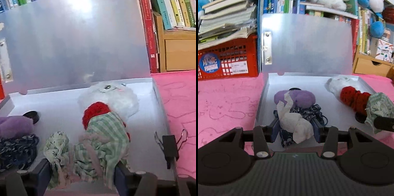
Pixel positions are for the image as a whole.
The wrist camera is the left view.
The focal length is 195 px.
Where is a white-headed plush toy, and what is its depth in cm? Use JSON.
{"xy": [109, 100], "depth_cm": 28.3}
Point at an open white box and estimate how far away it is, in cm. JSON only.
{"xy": [161, 112], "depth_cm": 24.0}
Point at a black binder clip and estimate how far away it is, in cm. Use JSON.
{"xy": [170, 146], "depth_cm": 18.4}
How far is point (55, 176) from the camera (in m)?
0.128
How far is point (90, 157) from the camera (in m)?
0.134
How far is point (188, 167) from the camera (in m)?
0.197
